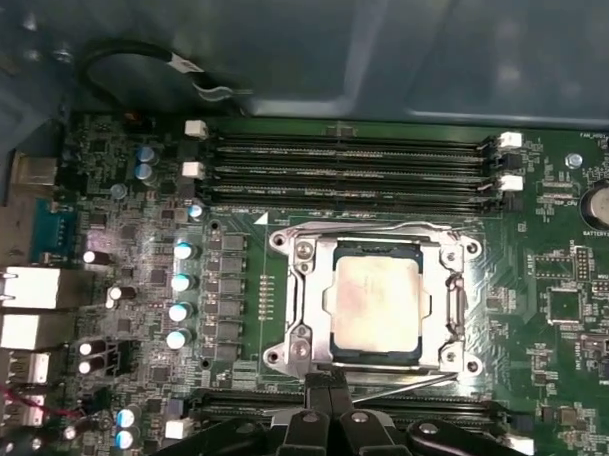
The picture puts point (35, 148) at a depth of 18.0 centimeters.
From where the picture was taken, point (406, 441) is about 10.4 centimeters away.
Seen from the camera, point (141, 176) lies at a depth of 19.0 centimeters.
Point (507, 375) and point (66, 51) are 23.3 centimeters apart.
